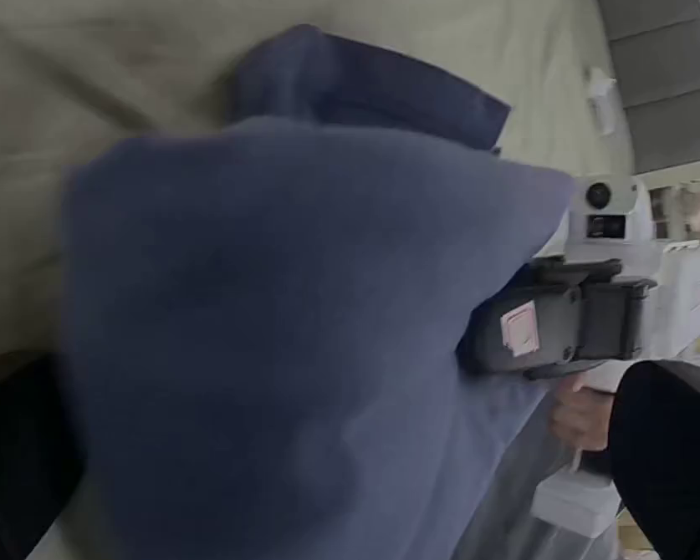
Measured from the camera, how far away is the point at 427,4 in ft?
0.75

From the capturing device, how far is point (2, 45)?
72 mm

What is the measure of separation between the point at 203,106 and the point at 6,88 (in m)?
0.05

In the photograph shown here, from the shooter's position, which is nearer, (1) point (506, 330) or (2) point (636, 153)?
(1) point (506, 330)

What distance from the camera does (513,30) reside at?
37.2 cm

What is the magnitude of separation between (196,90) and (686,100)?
116.7 centimetres

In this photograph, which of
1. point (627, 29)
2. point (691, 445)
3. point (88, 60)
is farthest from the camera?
point (627, 29)

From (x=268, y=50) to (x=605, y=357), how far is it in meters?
0.19

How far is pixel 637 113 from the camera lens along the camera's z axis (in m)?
0.94

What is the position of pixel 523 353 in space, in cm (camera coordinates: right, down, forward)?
(6.8, 3.2, 18.2)

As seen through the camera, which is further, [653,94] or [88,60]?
[653,94]

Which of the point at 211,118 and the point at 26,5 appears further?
the point at 211,118

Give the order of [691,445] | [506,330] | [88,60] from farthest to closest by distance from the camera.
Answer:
[506,330]
[88,60]
[691,445]

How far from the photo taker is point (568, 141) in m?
0.52

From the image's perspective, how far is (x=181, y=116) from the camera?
110mm

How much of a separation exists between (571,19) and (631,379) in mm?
843

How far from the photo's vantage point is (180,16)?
0.352 feet

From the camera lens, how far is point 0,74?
0.241 feet

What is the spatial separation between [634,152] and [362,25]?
1.05 m

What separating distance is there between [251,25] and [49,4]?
6.5cm

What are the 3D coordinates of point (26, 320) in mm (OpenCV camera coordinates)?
(-63, 12, 82)

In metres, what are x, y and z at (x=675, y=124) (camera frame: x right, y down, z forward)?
(0.768, -0.314, 0.900)

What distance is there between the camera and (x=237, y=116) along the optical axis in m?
0.12
